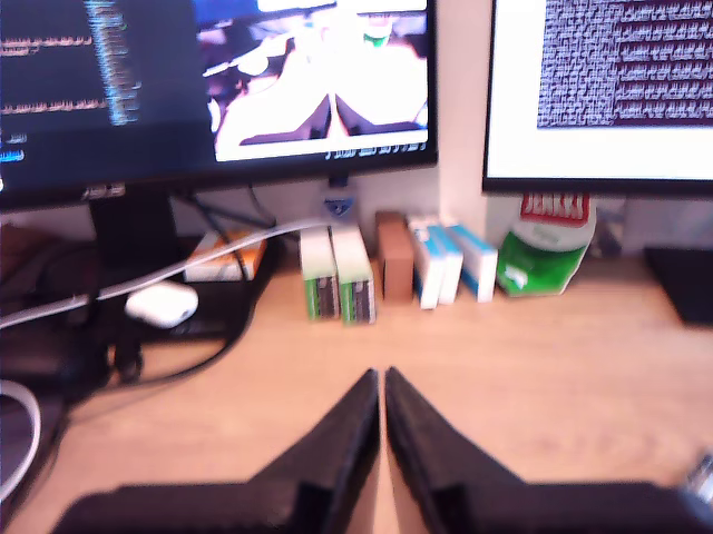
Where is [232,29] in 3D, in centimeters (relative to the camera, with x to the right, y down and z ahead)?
(-11.3, -20.5, 41.9)

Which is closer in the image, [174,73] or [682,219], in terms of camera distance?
[174,73]

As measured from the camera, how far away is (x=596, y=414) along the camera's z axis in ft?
1.148

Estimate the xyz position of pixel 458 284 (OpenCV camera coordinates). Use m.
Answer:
(0.096, 0.008, 0.544)

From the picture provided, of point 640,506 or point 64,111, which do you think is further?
point 64,111

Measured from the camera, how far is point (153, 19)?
39.8 centimetres

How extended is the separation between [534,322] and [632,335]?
3.18 inches

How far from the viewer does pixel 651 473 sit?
0.987 feet

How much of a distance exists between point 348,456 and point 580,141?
0.434 metres

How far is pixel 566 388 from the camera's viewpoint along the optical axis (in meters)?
0.377

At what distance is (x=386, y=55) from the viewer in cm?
46.5

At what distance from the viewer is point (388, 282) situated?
1.640 feet

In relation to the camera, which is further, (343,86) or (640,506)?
(343,86)

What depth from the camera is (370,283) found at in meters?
0.454

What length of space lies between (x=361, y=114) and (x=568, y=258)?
0.259 m

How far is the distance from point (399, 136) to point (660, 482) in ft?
1.195

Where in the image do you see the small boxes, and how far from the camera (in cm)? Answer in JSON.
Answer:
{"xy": [344, 279], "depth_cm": 45.1}

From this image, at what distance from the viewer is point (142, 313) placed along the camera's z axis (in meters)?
0.449
